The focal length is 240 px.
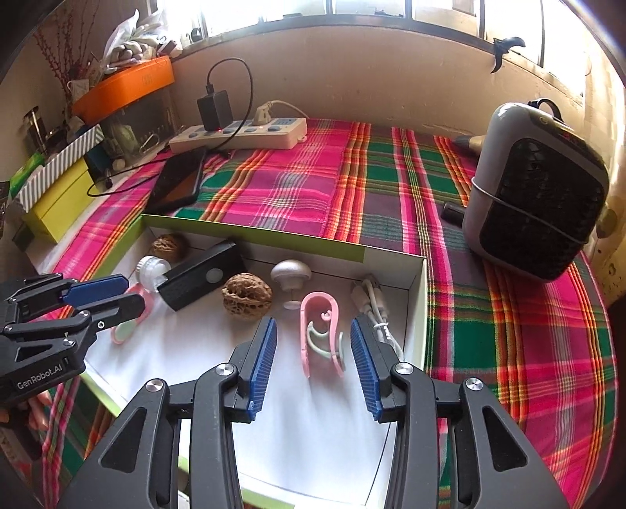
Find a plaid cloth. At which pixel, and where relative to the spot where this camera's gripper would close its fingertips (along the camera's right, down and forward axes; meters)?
(297,188), offset (-0.016, -0.114, 0.113)

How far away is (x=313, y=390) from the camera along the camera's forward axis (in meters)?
0.122

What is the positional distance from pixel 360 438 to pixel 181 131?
662mm

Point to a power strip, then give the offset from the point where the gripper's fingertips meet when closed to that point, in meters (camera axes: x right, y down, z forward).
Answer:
[243,135], offset (-0.103, -0.228, 0.186)

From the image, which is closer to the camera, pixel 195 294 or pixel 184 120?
pixel 195 294

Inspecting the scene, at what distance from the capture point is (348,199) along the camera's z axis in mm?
230

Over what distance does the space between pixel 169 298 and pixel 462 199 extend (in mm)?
298

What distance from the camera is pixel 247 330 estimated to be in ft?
0.486

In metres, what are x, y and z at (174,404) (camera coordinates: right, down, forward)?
(-0.046, 0.048, 0.061)

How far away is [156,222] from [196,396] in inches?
7.17

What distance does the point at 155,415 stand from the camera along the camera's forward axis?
0.049 m

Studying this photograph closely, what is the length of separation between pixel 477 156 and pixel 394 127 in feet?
0.575

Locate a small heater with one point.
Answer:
(539, 188)

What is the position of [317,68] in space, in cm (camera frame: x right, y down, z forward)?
(1.2, -36.5, 34.3)

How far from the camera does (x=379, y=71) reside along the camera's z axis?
1.046 feet

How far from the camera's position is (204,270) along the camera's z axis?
155 mm

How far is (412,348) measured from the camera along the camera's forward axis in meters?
0.113

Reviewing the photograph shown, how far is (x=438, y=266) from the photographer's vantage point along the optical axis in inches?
6.76

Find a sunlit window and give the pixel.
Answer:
(352,9)

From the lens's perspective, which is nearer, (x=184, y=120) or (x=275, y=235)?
(x=275, y=235)

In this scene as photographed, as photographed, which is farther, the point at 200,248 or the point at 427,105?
the point at 427,105
